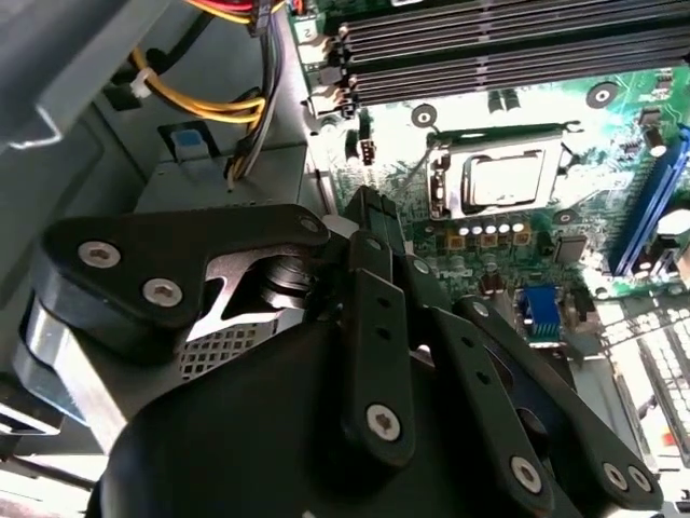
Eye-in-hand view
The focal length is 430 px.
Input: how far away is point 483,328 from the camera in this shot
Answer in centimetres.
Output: Roughly 11.6 centimetres from the viewpoint.
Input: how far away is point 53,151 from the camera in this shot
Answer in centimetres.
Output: Roughly 18.1 centimetres from the viewpoint.
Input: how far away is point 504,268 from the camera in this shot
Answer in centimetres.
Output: Roughly 27.8 centimetres from the viewpoint.
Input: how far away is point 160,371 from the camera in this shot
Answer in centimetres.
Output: Roughly 7.4 centimetres from the viewpoint.
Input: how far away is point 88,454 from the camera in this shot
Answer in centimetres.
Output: Roughly 13.4 centimetres from the viewpoint.
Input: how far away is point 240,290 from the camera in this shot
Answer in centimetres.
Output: Roughly 11.0 centimetres from the viewpoint.
